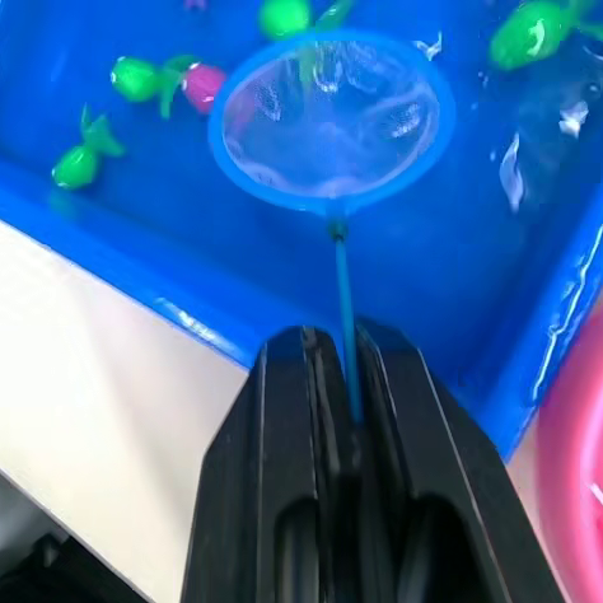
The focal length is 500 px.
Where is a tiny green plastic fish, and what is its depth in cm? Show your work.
Position in the image: (75, 171)
Opposite edges: (74, 188), (107, 124)
Size in pixels = √((107 - 74)² + (188 - 124)²) = 72 px
Real size ≈ 3.2 cm
Depth = focal length × real size / size in pixels = 500 × 3.2 / 72 = 22.2 cm
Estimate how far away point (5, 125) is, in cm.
22.4
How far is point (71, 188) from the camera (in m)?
0.21
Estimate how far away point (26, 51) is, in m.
0.22
